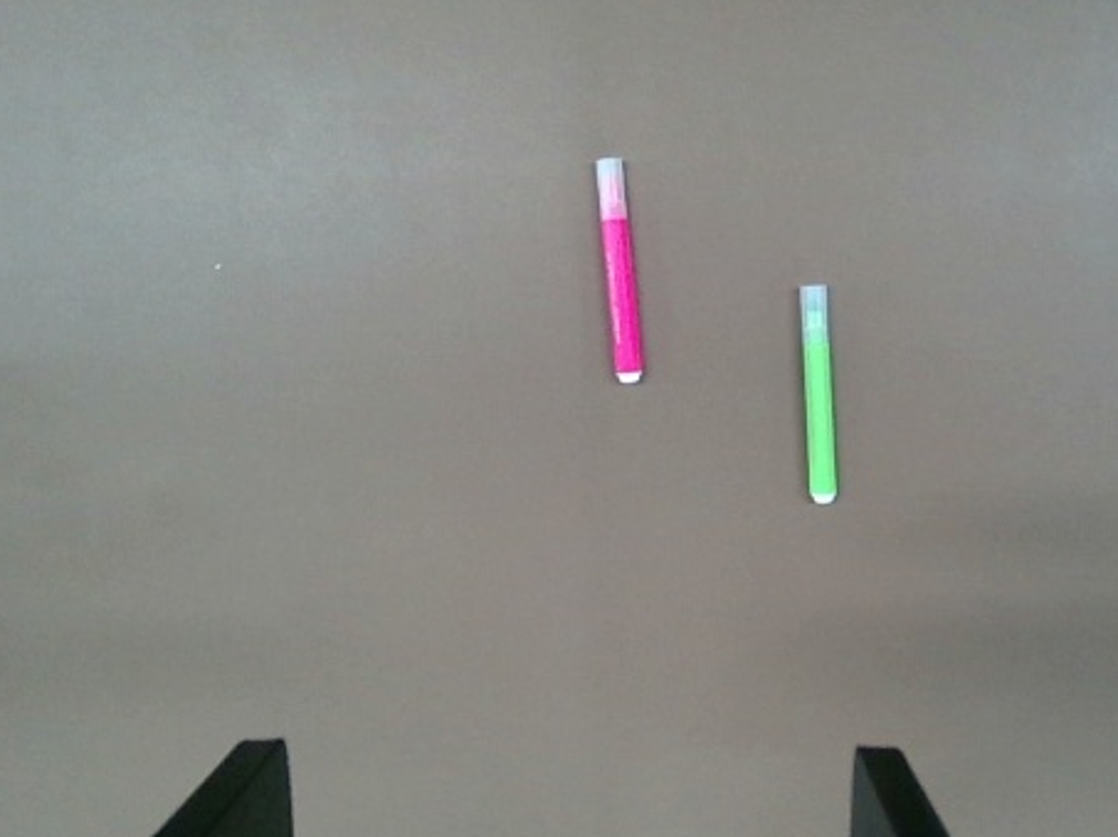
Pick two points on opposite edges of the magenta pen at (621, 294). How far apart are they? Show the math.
True span ≈ 13.5 cm
Endpoints: (608, 158), (631, 384)
Span in pixels = √((631 - 608)² + (384 - 158)²) = 227 px
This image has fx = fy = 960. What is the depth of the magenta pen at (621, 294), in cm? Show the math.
Depth = focal length × true span / span in pixels = 960 × 13.5 / 227 = 57.1 cm
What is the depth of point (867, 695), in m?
0.611
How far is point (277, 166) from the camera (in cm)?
57.6
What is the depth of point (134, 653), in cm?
62.4
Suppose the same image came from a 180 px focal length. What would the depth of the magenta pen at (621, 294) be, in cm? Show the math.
Depth = focal length × true span / span in pixels = 180 × 13.5 / 227 = 10.7 cm
